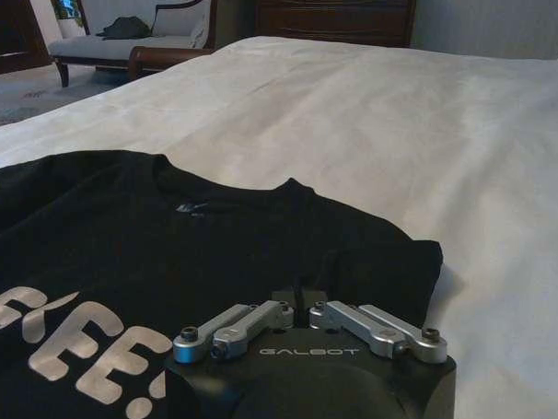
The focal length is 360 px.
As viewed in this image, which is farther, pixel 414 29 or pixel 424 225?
pixel 414 29

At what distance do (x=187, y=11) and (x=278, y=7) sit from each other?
107.3 centimetres

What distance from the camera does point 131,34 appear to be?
127.18 inches

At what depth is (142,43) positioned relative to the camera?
2.960 metres

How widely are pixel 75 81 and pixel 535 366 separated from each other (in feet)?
13.720

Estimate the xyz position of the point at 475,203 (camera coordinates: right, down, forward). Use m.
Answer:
(0.198, -0.006, 0.361)

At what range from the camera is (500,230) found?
32.3 cm

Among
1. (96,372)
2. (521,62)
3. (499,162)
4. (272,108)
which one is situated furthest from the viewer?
(521,62)

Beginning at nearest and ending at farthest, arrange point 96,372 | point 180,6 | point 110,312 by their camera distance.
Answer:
point 96,372, point 110,312, point 180,6

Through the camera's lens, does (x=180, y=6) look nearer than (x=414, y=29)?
No

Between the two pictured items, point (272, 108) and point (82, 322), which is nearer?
point (82, 322)

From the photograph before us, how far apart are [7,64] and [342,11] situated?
3.625 m

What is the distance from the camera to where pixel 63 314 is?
246mm

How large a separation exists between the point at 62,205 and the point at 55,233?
1.45 inches

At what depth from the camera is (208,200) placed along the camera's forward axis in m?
0.366

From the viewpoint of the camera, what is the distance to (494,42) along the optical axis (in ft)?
8.677

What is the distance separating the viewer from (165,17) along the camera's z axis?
3326 millimetres

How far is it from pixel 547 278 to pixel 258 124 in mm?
419

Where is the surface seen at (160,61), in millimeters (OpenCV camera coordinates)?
(-493, -618, 1503)

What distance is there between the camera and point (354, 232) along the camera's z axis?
1.029 ft

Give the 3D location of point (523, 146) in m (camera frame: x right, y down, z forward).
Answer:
(0.300, -0.077, 0.439)

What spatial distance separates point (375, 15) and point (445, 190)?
2434 mm

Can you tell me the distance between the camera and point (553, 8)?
2444 millimetres
